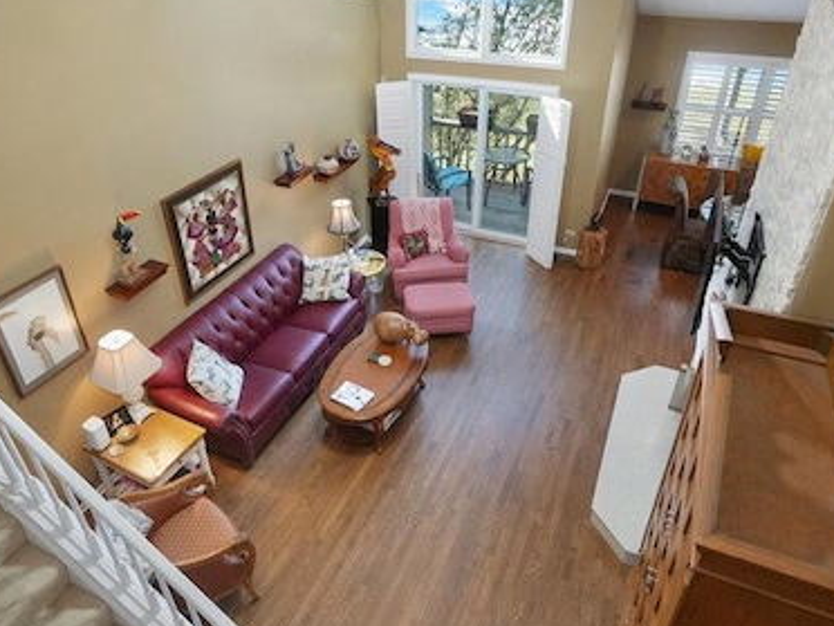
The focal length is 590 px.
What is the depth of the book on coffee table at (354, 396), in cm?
444.9
